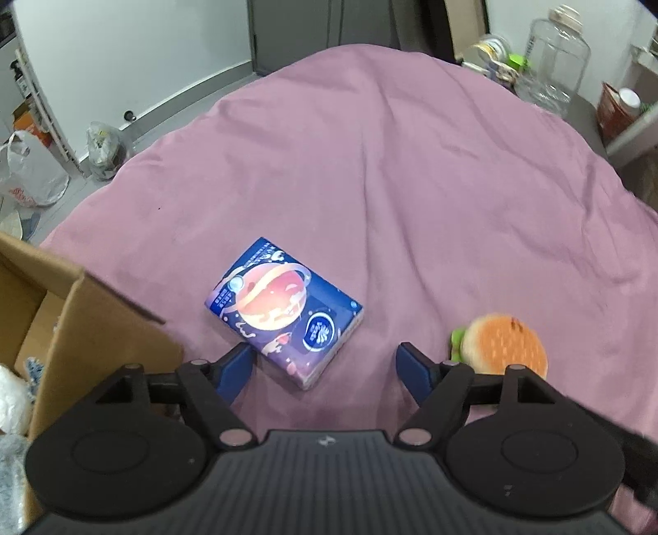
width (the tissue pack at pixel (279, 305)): 4.7 cm
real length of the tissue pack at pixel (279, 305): 6.9 cm
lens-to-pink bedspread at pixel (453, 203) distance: 21.1 cm
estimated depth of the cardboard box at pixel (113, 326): 9.3 cm
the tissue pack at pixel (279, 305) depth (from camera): 14.5 cm
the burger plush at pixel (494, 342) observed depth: 14.2 cm
